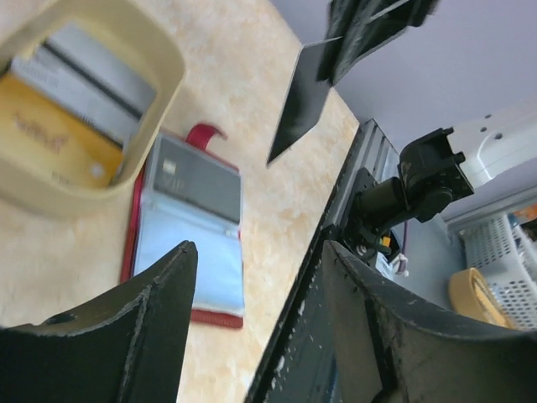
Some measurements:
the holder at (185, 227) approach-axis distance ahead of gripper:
3.3 in.
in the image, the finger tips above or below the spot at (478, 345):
Above.
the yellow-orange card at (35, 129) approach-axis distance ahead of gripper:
3.8 in.
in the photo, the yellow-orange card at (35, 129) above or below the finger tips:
Above.
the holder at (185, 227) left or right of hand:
Left.
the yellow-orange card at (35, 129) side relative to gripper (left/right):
Left.
